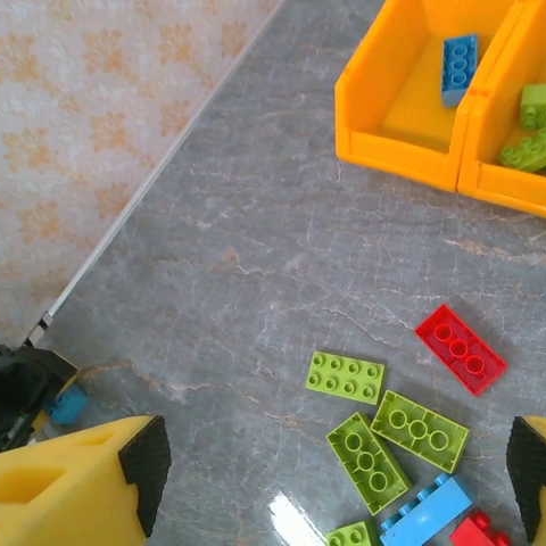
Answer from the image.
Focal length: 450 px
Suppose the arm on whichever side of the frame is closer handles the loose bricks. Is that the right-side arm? yes
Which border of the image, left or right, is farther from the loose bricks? left
